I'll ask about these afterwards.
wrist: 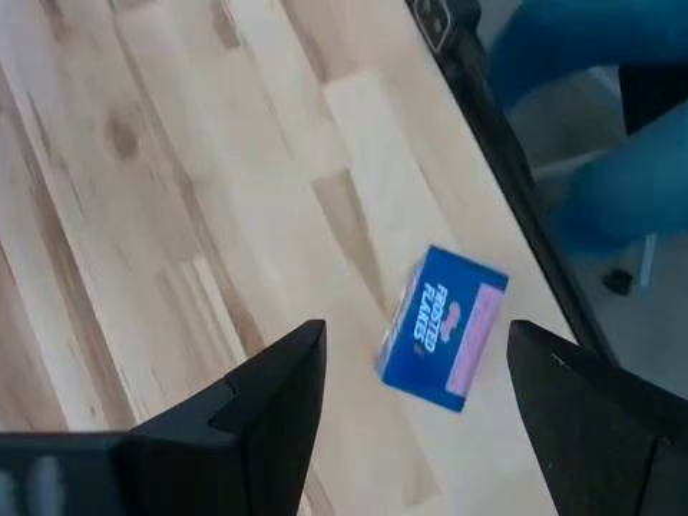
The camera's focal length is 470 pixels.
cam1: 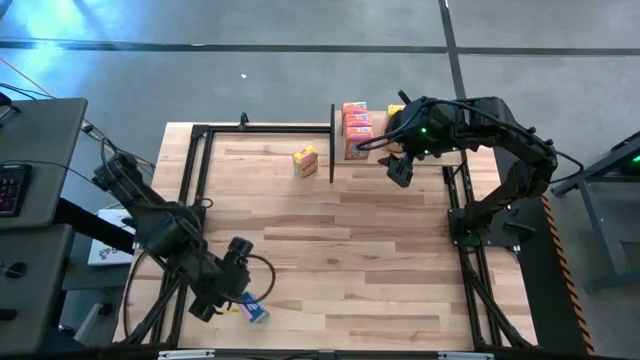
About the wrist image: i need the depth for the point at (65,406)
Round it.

Roughly 34 cm from the viewpoint.

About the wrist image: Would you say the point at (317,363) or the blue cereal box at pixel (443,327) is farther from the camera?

That would be the blue cereal box at pixel (443,327).

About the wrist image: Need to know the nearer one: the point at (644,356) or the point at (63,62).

The point at (63,62) sits closer.

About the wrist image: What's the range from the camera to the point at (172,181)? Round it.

Depth: 37 cm.

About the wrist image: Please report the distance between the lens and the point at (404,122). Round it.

Depth: 37 cm.

